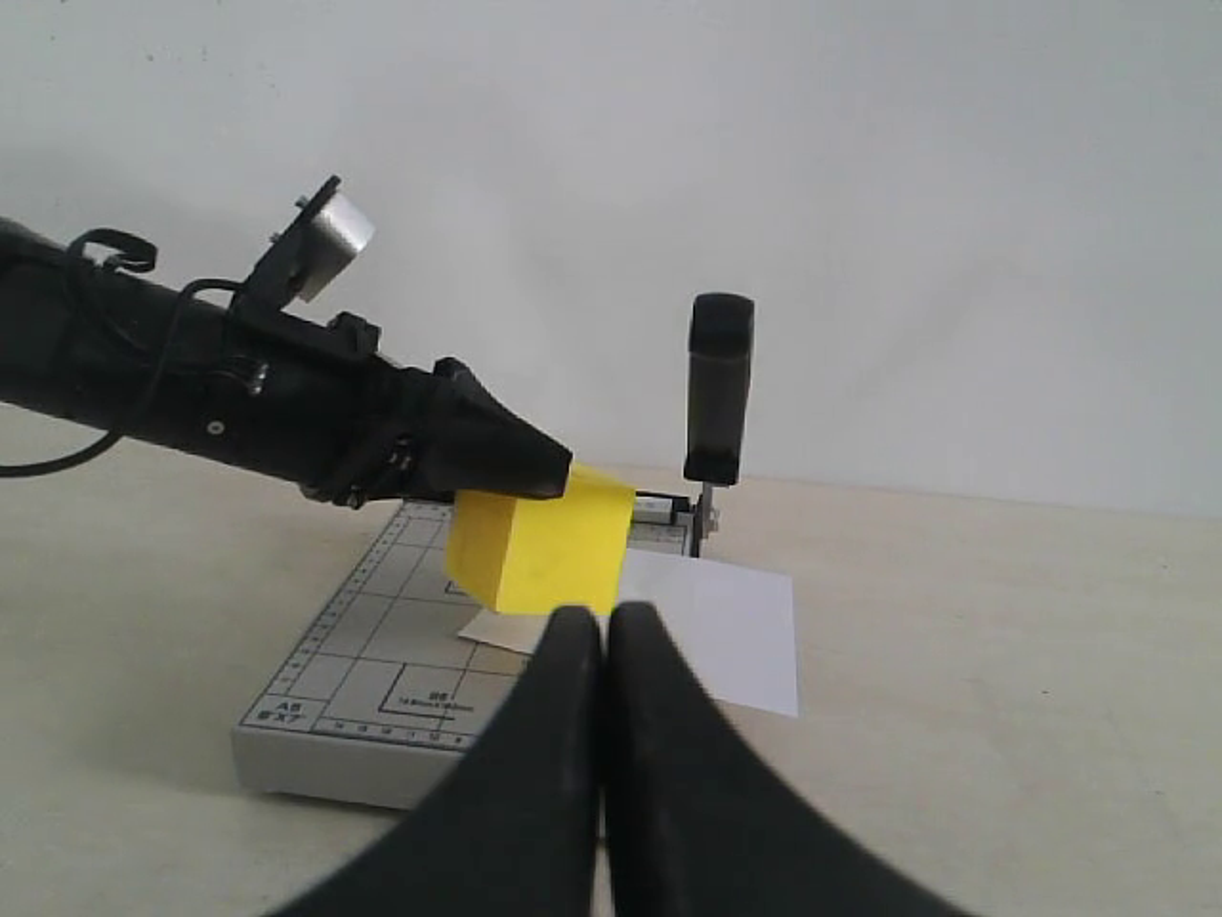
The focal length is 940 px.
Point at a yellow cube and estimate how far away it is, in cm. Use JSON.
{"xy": [524, 554], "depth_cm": 39.3}
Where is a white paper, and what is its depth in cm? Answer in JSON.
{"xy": [728, 616], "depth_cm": 47.0}
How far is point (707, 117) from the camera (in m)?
0.615
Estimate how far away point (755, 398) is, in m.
0.684
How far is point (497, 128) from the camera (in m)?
0.642
